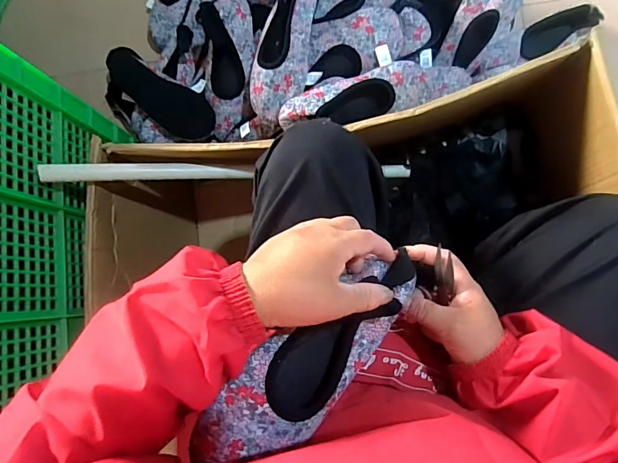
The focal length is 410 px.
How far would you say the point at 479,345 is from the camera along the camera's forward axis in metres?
0.344

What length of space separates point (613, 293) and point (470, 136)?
1.313 ft

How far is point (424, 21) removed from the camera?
2.326ft

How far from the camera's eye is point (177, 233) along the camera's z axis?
0.821 metres

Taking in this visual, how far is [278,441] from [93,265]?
0.413 metres

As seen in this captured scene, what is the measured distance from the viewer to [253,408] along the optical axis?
323 mm

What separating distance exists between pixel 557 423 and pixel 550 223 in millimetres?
258

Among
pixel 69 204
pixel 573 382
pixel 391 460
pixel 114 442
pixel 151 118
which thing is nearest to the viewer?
pixel 391 460

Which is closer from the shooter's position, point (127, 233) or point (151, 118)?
point (127, 233)

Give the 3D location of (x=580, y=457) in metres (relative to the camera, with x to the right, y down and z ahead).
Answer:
(0.219, 0.183, 0.310)

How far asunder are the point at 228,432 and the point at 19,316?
14.46 inches

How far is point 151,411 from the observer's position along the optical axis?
281 millimetres

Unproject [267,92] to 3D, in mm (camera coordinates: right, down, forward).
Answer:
(-67, -229, 693)

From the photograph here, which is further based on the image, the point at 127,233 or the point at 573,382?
the point at 127,233

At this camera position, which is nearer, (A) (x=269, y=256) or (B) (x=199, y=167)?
(A) (x=269, y=256)

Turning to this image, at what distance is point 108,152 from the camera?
623 millimetres

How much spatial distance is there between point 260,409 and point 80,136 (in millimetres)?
569

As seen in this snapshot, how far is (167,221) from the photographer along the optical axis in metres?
0.799

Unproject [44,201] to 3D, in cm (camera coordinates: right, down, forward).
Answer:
(-37.2, -4.1, 59.6)

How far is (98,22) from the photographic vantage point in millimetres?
1060

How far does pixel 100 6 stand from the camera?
3.476 feet

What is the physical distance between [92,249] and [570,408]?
615mm

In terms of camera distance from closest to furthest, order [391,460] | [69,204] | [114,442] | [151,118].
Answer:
[391,460], [114,442], [69,204], [151,118]
